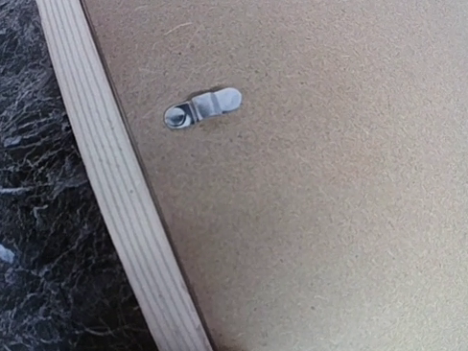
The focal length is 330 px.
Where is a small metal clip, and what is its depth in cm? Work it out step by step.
Pixel: (207, 105)
Endpoints: (165, 121), (240, 93)
Span in pixels = √((240 - 165)² + (121 - 93)²) = 80 px
Actual span ≈ 2.4 cm
Depth = focal length × actual span / span in pixels = 330 × 2.4 / 80 = 9.9 cm
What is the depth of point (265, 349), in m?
0.097
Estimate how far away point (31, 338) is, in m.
0.104
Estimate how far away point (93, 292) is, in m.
0.106
